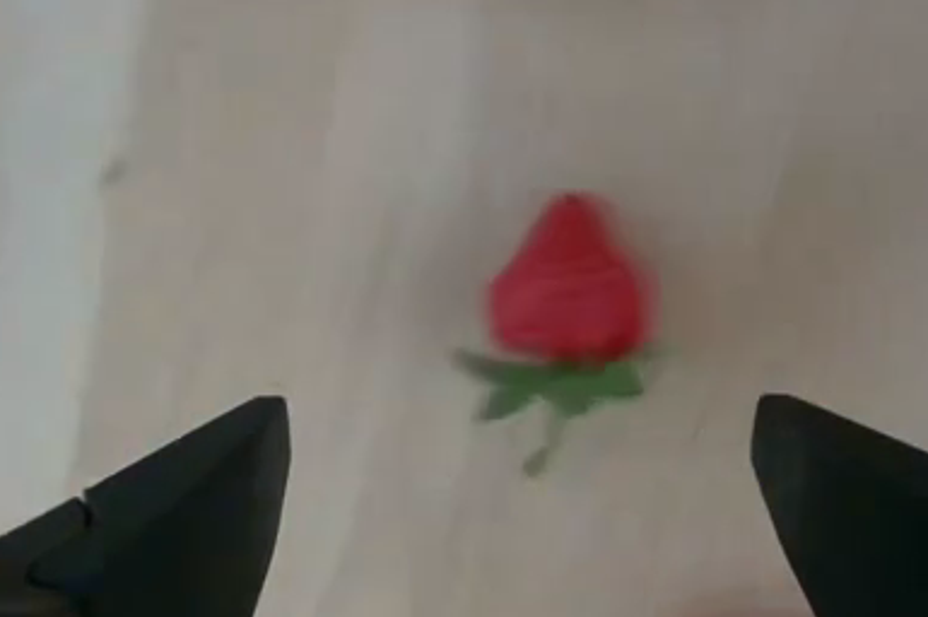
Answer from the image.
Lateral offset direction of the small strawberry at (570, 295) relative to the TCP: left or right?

Right

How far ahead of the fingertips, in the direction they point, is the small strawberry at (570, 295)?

About 4.9 centimetres

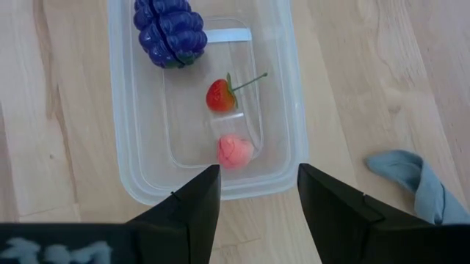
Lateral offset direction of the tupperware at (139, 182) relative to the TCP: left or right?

Left

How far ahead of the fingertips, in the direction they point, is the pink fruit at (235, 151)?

About 6.8 centimetres

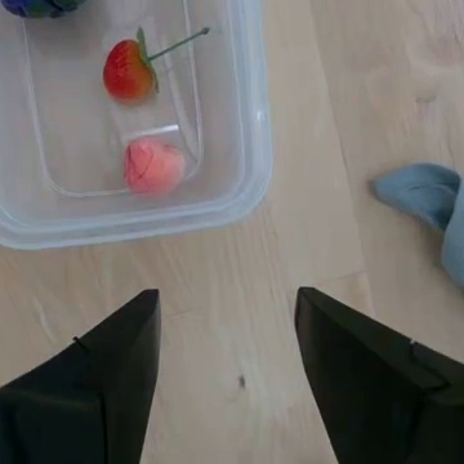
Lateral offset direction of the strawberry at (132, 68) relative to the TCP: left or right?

Left

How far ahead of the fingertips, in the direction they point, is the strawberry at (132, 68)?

About 10.7 centimetres

